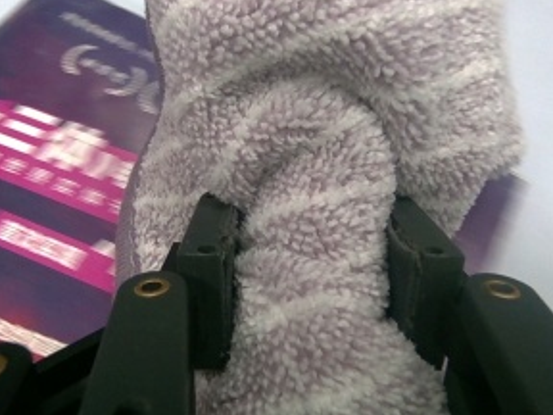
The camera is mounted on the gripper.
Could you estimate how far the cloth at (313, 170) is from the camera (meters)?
That's 0.083 m.

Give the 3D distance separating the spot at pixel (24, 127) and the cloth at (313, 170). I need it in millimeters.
That's roughly 106 mm.

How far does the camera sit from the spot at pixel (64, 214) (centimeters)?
12.2 cm from the camera.

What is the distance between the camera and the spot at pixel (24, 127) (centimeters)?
That's 13.4 cm.

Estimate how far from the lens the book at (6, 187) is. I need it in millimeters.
Estimated at 126 mm.

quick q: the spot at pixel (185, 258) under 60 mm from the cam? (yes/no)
No

